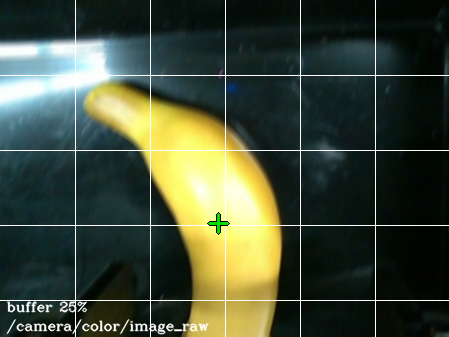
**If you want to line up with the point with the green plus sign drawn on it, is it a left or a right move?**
left

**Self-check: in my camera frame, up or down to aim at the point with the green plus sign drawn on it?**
up

